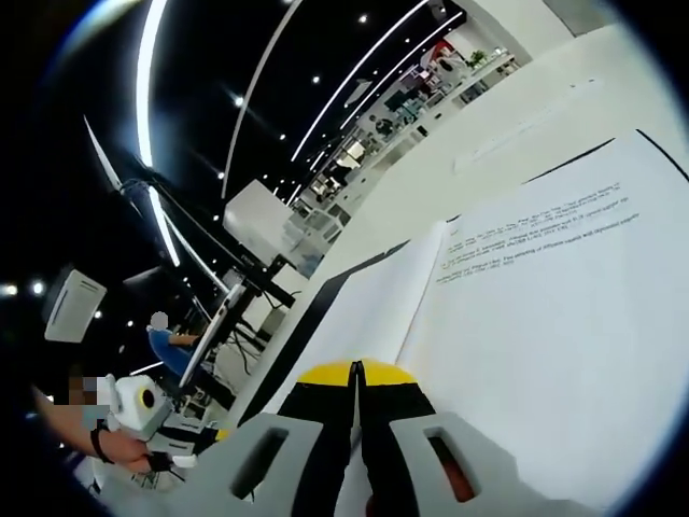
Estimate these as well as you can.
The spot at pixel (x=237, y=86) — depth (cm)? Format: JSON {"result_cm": 202.3}
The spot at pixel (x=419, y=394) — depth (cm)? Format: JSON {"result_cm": 7.5}
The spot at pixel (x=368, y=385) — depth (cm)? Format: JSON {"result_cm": 8.3}
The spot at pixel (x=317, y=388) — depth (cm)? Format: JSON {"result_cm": 7.9}
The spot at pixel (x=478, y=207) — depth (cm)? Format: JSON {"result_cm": 16.9}
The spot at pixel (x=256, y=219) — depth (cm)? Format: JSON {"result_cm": 420.5}
